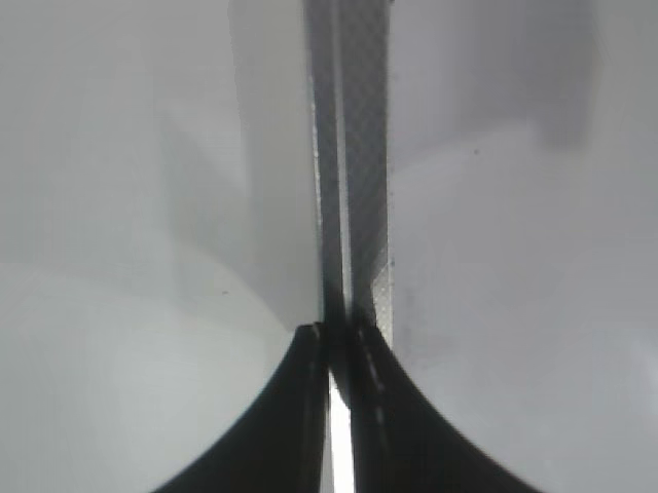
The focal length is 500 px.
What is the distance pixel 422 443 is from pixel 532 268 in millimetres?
61

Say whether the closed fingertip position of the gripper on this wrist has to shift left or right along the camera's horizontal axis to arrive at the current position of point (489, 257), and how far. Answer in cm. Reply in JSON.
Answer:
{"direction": "right", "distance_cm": 3.5}

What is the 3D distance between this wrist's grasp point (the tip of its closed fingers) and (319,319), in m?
0.015

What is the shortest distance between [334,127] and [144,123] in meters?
0.041

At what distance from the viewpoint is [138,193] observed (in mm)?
113

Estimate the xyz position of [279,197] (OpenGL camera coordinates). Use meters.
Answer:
(-0.011, 0.007, -0.115)

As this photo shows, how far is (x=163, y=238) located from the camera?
0.380ft

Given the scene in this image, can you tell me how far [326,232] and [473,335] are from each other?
1.73 inches

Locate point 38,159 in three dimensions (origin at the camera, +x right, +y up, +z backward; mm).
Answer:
(-63, 15, -110)

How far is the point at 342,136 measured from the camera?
10.9cm

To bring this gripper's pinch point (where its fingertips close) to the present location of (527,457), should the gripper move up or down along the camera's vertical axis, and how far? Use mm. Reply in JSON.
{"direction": "down", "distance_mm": 24}

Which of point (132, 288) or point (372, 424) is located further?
point (132, 288)

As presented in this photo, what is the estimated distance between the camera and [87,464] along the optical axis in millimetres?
130

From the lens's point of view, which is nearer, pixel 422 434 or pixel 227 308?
pixel 422 434

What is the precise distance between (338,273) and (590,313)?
0.061 m

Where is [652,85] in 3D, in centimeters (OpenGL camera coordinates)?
(6.9, 3.1, -10.9)

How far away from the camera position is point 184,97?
10.8 cm

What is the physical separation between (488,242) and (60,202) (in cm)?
9.7

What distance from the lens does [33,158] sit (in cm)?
11.0

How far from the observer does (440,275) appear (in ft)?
0.391

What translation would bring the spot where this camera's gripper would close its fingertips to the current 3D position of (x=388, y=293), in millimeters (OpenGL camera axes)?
(11, 20, 1)

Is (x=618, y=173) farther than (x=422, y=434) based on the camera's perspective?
Yes

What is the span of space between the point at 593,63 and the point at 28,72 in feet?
0.387

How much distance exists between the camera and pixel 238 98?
109mm

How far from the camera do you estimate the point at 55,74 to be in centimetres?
10.6
